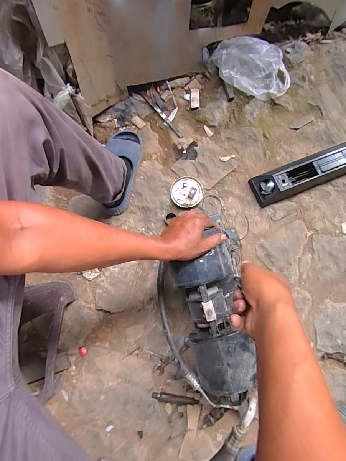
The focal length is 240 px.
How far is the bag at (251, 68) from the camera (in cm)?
83.8
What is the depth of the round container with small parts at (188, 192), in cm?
79.9
